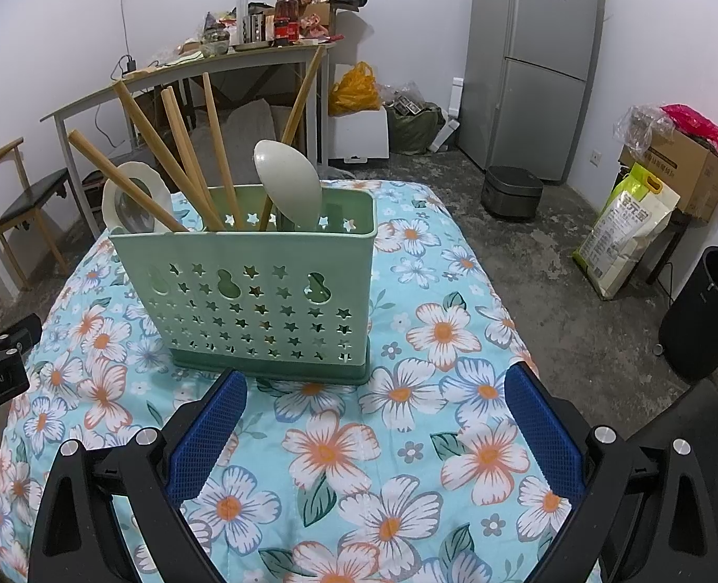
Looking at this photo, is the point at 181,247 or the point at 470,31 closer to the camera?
the point at 181,247

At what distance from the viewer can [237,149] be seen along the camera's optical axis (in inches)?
52.37

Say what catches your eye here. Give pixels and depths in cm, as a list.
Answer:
- utensil holder [252, 295]: 19.8 cm

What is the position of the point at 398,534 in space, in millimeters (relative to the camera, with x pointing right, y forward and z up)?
(24, 167, -161)

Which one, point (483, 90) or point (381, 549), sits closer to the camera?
point (381, 549)

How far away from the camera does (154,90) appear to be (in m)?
1.285

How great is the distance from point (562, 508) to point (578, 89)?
2.122 meters

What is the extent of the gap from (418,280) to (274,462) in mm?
221

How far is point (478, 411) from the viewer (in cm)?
22.9

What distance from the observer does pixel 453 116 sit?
1838 millimetres

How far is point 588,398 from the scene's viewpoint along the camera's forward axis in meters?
0.736

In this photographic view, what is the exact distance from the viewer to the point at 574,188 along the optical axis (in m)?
1.733

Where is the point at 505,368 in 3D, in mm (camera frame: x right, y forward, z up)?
(128, 256, -69)

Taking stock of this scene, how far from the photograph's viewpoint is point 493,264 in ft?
3.799

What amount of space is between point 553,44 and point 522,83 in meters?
0.338

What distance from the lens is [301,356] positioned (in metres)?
0.242

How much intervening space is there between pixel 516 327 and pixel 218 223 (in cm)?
97.1

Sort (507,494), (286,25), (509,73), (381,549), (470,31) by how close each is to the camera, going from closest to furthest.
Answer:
1. (381,549)
2. (507,494)
3. (286,25)
4. (509,73)
5. (470,31)
